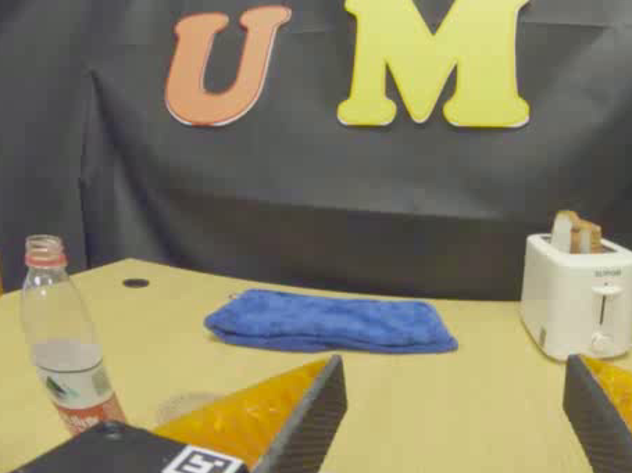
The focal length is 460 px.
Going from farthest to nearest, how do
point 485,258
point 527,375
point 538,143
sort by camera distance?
point 485,258 → point 538,143 → point 527,375

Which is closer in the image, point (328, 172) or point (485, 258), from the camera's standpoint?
point (485, 258)

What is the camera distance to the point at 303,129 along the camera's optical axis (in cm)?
84.3

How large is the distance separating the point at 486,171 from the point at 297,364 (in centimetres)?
45.6

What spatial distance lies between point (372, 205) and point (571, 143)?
14.21 inches

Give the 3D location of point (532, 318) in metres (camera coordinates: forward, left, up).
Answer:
(0.604, -0.307, -0.141)

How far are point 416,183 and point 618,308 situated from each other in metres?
0.416

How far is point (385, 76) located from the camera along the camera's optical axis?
765mm

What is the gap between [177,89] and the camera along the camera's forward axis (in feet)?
3.106

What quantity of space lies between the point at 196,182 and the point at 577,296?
2.472 ft

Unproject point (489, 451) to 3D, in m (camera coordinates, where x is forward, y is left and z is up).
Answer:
(0.351, -0.139, -0.225)

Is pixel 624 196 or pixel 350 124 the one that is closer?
pixel 624 196

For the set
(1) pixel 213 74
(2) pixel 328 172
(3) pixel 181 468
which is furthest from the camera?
(1) pixel 213 74

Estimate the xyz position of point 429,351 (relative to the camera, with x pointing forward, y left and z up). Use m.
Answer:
(0.584, -0.145, -0.177)

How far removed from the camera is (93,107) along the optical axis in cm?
100.5

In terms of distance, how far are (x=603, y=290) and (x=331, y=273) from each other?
52.0 cm

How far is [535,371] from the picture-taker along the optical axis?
497mm

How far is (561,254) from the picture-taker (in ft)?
1.654

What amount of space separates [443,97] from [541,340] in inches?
18.75

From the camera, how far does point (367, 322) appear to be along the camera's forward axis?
2.155 feet

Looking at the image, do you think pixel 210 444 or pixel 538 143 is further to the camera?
pixel 538 143

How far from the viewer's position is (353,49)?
0.784 meters

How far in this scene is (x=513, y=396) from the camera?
0.446m
